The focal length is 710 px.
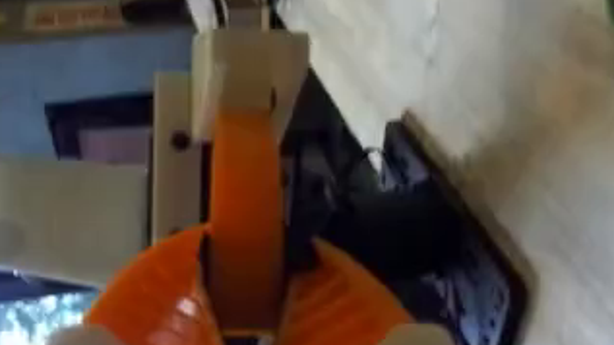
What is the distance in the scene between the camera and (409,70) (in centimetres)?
54.4

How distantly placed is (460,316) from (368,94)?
22.9cm

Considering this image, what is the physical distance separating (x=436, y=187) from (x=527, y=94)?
4.46 inches

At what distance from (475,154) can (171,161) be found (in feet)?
0.75

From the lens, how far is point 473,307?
45.7 cm

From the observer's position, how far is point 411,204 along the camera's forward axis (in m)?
0.50

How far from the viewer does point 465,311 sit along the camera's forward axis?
1.530 ft

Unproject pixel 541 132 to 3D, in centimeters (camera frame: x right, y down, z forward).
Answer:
(12.3, -2.0, 39.1)

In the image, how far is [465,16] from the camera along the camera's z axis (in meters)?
0.46

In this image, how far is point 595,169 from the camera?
35.0 centimetres

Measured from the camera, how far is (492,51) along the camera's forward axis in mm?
430

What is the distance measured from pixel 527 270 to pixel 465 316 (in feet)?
0.23

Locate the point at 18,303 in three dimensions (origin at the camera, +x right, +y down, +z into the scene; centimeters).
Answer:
(-152.0, 68.7, 357.2)

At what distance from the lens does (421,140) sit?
1.759 ft

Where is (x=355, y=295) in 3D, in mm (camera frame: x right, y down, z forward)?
(11, 29, 168)

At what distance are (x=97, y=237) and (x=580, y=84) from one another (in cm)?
24.0

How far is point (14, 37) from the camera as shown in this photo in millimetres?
3670

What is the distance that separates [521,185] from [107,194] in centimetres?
22.9
